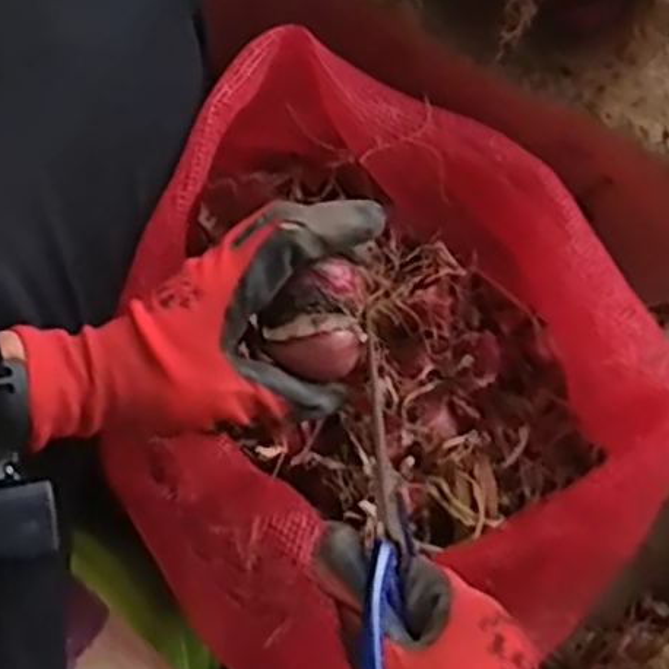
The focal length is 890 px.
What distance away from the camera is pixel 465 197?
52.9cm

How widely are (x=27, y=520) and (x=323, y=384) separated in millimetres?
140

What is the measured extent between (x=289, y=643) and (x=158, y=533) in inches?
4.01

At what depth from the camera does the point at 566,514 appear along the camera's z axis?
0.471 meters

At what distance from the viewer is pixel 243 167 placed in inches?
22.71

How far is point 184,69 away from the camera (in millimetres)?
454

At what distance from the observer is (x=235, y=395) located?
394 millimetres

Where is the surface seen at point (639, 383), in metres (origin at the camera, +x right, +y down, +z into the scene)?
(0.155, 0.023, 0.477)

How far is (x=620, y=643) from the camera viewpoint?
2.480ft

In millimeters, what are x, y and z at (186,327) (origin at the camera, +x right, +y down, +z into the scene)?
(-66, -4, 387)

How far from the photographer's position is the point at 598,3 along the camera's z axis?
0.522m

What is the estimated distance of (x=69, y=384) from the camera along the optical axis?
0.378 m

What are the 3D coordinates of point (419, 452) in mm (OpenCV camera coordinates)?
(48, 67, 541)

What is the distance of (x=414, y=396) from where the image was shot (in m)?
0.542

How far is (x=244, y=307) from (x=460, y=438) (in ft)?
0.646
